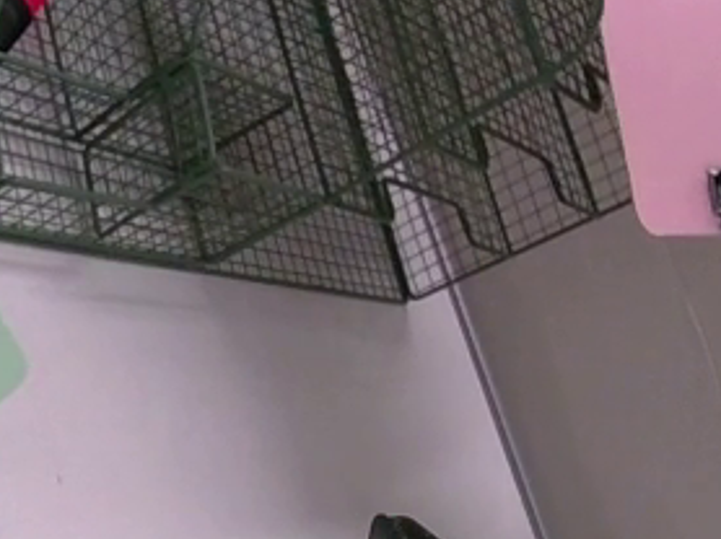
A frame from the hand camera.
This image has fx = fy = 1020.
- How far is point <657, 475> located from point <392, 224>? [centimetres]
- approximately 28.2 cm
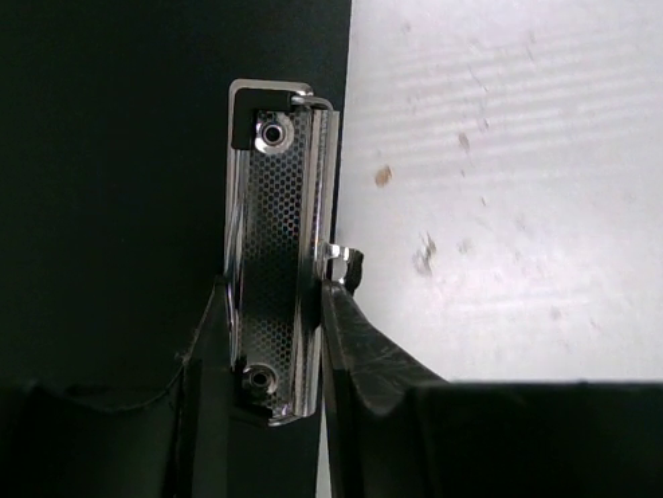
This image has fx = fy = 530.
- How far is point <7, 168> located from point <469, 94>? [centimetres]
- approximately 13.2 cm
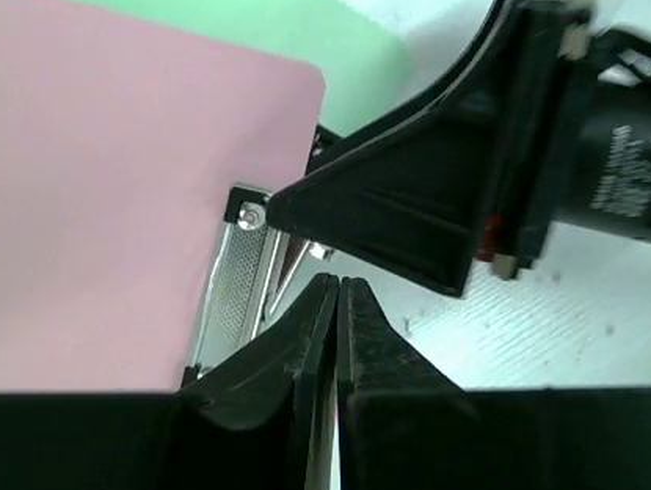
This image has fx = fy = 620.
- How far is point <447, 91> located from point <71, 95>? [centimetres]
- approximately 17.7 cm
